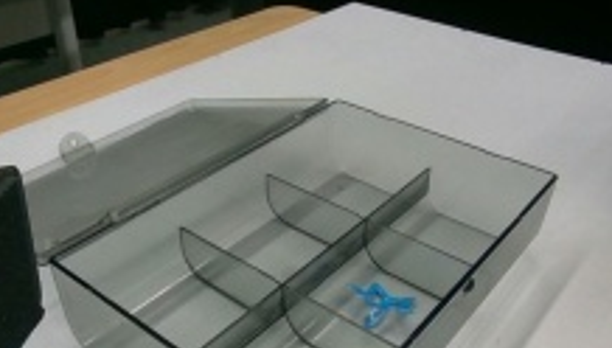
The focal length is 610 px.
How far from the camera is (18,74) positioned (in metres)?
2.14

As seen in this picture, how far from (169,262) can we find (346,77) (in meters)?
0.27

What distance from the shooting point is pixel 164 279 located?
0.27m

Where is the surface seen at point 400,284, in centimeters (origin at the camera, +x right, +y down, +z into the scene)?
(4.3, 5.1, 27.7)

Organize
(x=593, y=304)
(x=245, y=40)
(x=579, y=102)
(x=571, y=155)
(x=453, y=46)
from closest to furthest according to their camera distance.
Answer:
(x=593, y=304) < (x=571, y=155) < (x=579, y=102) < (x=453, y=46) < (x=245, y=40)

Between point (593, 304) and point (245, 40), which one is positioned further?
point (245, 40)

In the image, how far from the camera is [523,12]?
2.865 feet

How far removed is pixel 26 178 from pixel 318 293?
0.19 metres

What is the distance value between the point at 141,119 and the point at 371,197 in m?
0.17

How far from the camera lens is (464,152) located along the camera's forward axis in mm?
301

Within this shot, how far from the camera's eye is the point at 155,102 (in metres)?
0.45

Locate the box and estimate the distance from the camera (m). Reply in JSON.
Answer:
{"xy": [296, 287], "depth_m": 0.250}

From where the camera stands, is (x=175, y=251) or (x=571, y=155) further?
(x=571, y=155)

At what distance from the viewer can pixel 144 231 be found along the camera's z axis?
0.26 m

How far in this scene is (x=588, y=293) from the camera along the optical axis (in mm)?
277

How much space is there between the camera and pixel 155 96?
45.4cm

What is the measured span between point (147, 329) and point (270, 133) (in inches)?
5.81

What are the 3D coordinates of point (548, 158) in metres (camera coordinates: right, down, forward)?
(0.150, -0.009, 0.383)
